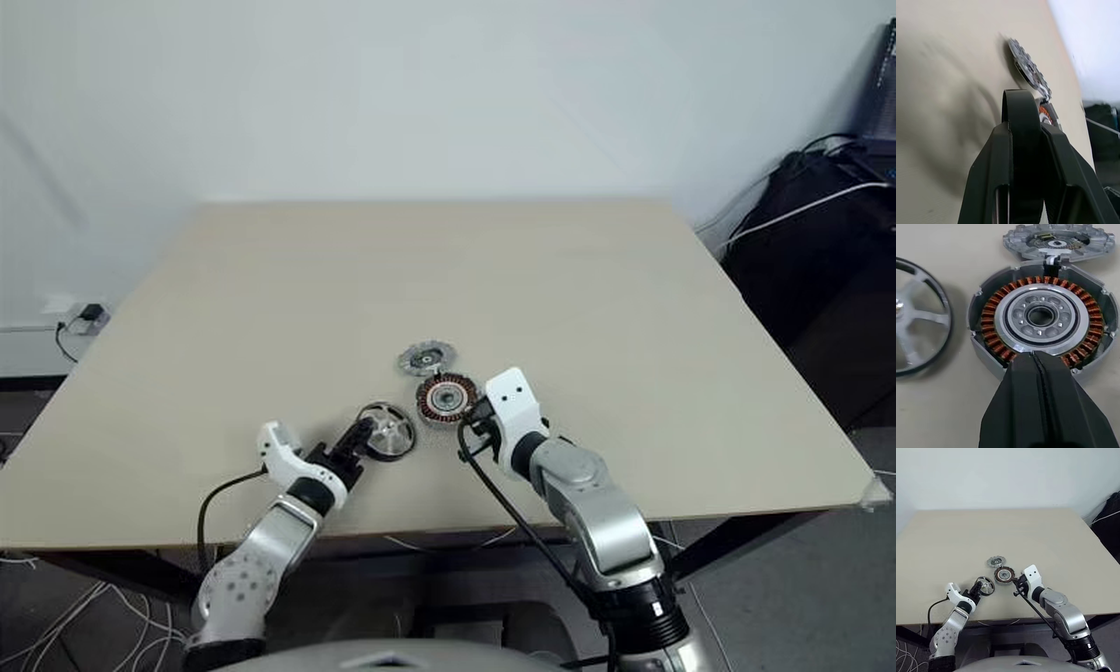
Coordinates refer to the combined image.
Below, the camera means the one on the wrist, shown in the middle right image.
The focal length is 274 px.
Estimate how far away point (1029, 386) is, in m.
0.069
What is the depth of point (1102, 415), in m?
0.066
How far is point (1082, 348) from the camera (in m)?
0.157
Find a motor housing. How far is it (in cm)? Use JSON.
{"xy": [1044, 318], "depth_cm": 17.5}
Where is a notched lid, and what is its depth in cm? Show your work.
Pixel: (1058, 238)
Edge pixels: (1002, 237), (1114, 245)
Span in the image = sqrt((1114 - 1002)**2 + (245 - 237)**2) = 112 px
Real span ~ 8.8 cm
Distance = focal length * real span / span in the image = 274 * 8.8 / 112 = 21.5 cm
